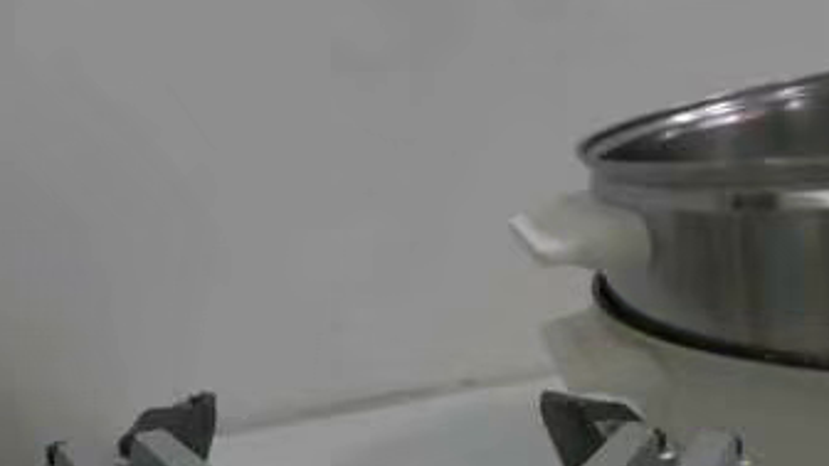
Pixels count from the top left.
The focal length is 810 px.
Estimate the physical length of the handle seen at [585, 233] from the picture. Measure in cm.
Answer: 6.1 centimetres.
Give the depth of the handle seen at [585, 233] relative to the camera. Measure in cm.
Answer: 34.1 centimetres.
